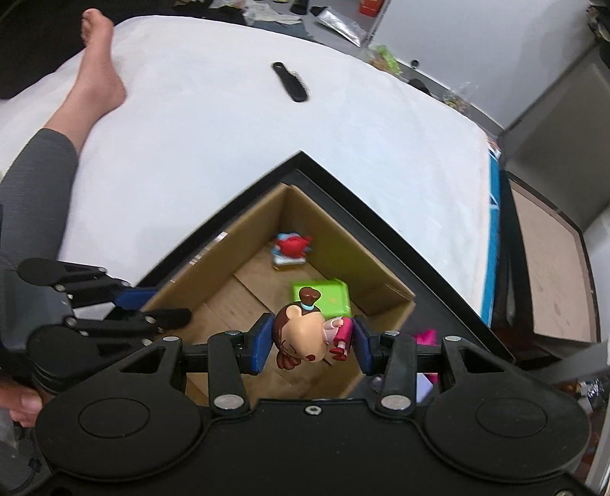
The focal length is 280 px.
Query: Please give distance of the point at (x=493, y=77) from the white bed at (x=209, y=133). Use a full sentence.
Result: The point at (x=493, y=77) and the white bed at (x=209, y=133) are 147.4 centimetres apart.
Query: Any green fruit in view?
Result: Nope
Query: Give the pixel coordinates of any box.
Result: (x=244, y=244)
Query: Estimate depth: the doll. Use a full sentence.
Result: In this image, the depth of the doll is roughly 12.1 centimetres.
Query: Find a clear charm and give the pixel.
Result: I don't see any clear charm in this image.
